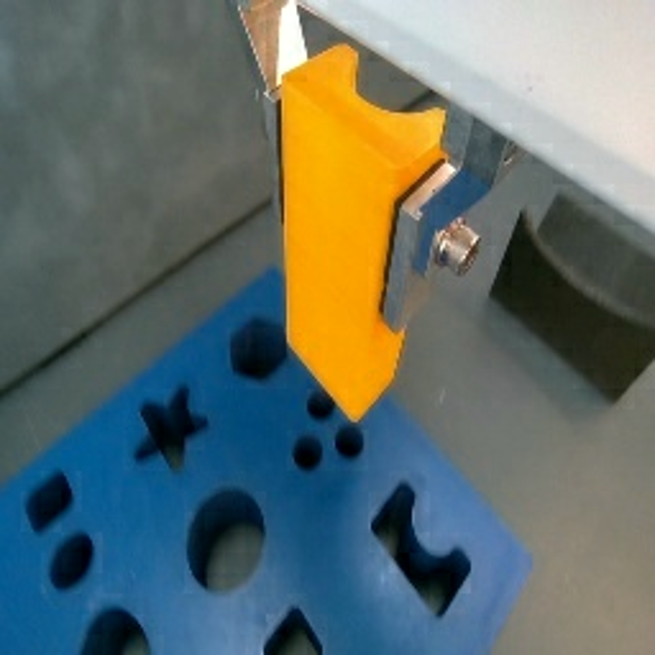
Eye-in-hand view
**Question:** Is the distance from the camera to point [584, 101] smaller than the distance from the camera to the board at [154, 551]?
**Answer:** yes

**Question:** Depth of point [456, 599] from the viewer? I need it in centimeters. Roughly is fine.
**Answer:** About 21 centimeters.

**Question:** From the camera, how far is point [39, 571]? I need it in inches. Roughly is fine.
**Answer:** 8 inches from the camera.

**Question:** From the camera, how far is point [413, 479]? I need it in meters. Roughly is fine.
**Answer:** It's 0.24 meters away.

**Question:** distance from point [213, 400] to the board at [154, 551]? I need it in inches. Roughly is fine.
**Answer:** They're about 3 inches apart.

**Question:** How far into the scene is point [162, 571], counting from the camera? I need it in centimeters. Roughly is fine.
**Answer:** The depth is 21 centimeters.

